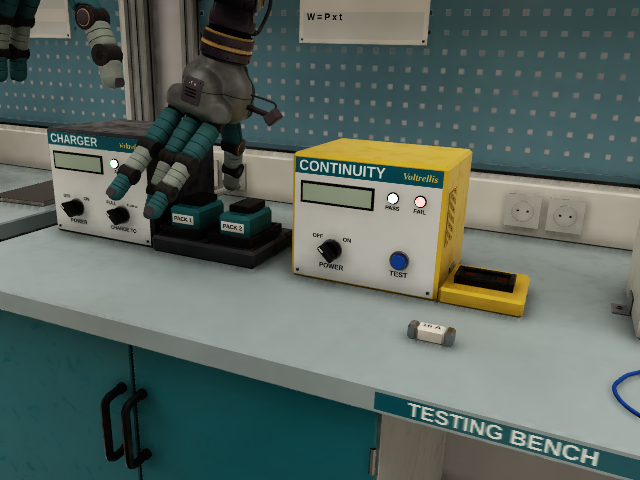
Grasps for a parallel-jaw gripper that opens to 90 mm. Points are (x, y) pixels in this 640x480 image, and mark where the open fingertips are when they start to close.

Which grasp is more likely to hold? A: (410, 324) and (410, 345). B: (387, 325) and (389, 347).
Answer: A

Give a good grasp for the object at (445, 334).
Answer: [[398, 331], [463, 345]]

